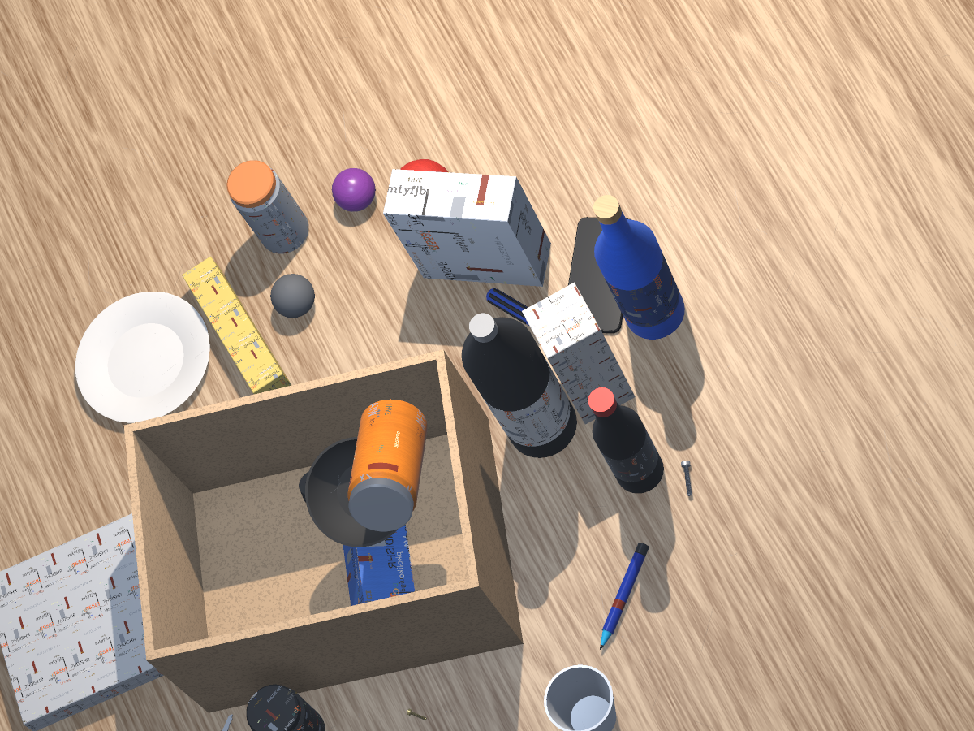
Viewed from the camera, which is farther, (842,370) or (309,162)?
(309,162)

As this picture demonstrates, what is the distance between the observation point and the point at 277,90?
379.9cm

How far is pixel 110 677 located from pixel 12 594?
0.181 meters

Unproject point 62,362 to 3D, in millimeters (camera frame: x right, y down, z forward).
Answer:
(-555, -4, 3716)

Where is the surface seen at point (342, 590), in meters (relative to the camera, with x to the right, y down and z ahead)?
(-0.178, 0.277, 3.491)

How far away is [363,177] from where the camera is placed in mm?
3657

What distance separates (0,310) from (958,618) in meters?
1.335

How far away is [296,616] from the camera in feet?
11.459

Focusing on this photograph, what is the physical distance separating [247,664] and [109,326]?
1.917 feet

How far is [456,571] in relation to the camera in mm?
3464

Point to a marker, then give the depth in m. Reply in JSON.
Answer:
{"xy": [623, 592], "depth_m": 3.390}

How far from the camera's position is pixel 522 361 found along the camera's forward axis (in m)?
3.283

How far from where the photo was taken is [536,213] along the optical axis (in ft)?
11.917

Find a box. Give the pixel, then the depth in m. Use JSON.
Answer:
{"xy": [235, 327], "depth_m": 3.628}

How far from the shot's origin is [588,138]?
365.6 centimetres

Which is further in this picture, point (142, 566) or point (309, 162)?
point (309, 162)

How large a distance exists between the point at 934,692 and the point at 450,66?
3.509 feet

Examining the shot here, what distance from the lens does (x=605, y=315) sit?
354.4 centimetres
